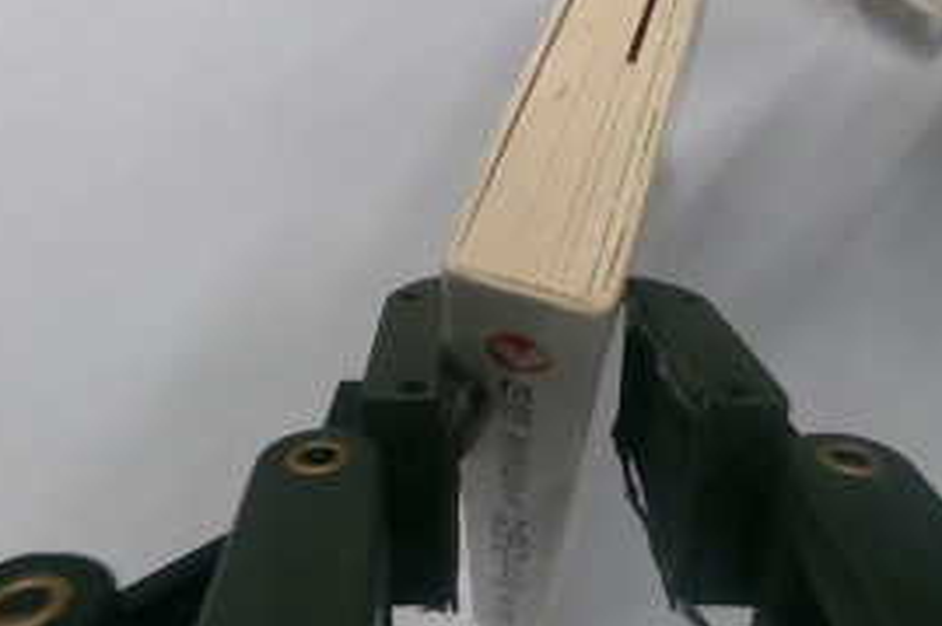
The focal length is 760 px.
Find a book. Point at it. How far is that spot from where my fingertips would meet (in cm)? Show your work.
Where the fingertips would meet: at (561, 367), depth ≈ 11.2 cm
Book: at (537, 260), depth ≈ 8.1 cm
Forward = object depth - fingertip depth = 8.1 - 11.2 = -3.1 cm
Right of the fingertips ≈ -0.5 cm
Down from the fingertips ≈ -1.2 cm
Total distance = √(forward² + right² + down²) = √((-3.1)² + (-0.5)² + (-1.2)²) = 3.4 cm
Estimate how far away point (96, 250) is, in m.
0.25
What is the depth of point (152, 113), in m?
0.29
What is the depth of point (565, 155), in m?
0.09
